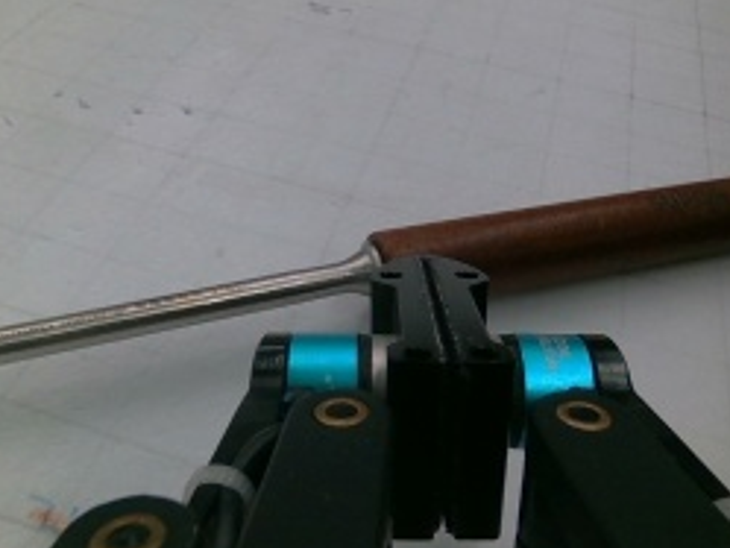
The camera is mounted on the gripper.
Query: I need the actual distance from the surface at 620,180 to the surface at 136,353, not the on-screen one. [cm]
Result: Close to 13.8 cm.
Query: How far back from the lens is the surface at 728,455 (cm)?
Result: It's about 13.0 cm away.
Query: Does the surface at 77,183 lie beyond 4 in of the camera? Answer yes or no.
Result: Yes
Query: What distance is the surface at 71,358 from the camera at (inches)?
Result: That's 5.2 in.
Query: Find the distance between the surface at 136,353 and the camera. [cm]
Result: Looks like 13.4 cm.
